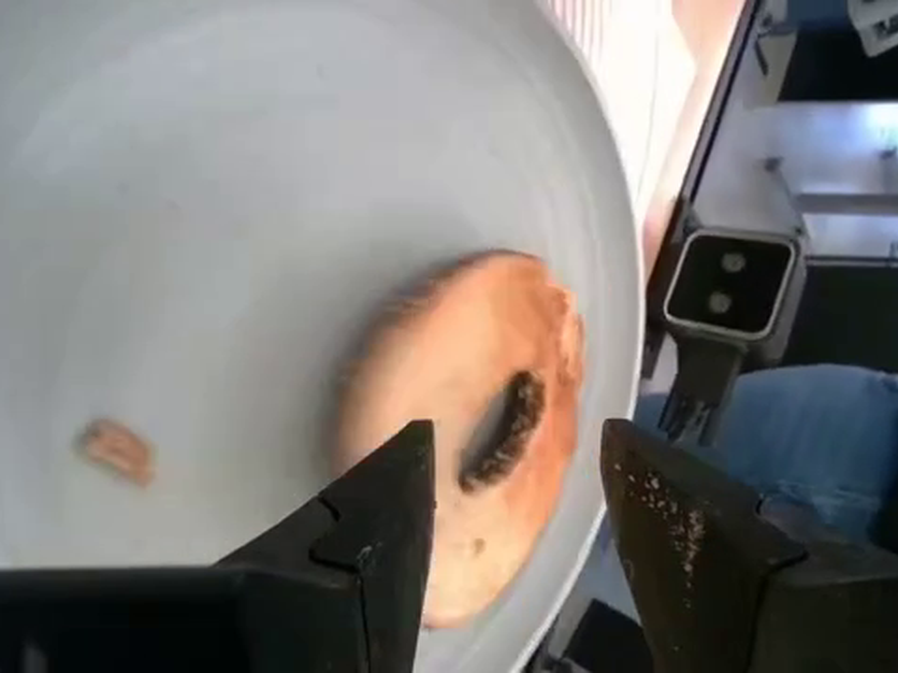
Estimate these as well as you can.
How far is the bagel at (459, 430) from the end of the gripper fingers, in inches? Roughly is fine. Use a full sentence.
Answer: From the end effector fingertips to the bagel at (459, 430) it is 2 in.
